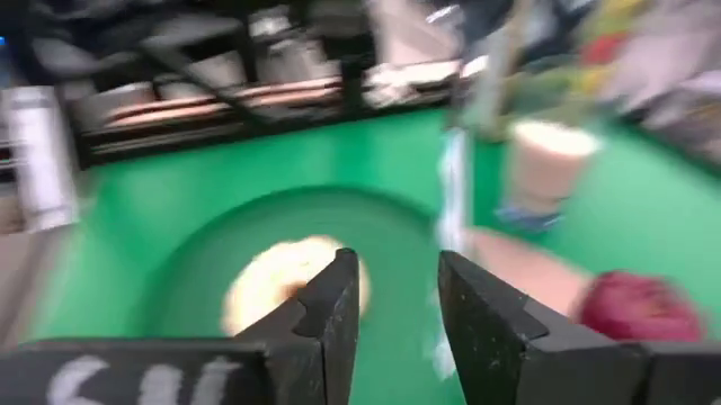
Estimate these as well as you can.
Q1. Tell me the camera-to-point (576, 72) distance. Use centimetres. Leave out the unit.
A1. 45.1

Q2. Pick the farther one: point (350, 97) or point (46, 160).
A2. point (350, 97)

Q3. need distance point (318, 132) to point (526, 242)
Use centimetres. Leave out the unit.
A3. 32.7

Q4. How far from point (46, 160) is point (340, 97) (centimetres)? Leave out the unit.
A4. 36.5

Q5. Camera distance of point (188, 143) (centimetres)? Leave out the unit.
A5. 50.6

